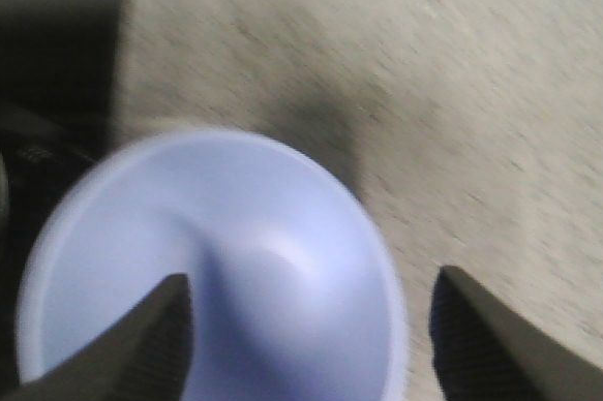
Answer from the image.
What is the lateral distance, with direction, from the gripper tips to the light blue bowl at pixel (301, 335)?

Maybe 0.6 centimetres to the left.

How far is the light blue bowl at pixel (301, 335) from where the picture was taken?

24.6 centimetres, roughly.

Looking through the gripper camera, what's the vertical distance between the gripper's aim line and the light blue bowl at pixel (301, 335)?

The light blue bowl at pixel (301, 335) is 9.0 centimetres down.

